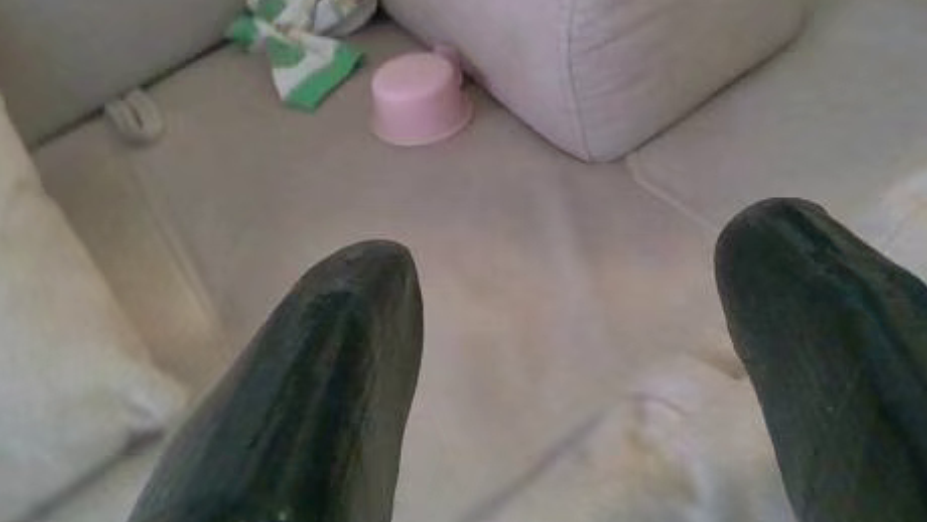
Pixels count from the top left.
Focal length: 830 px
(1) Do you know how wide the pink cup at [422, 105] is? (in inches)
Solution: 2.6 in
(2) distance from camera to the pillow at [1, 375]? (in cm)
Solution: 42.1 cm
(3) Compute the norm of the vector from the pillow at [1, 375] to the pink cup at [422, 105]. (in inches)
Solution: 12.5 in
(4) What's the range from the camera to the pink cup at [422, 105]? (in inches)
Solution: 24.1 in
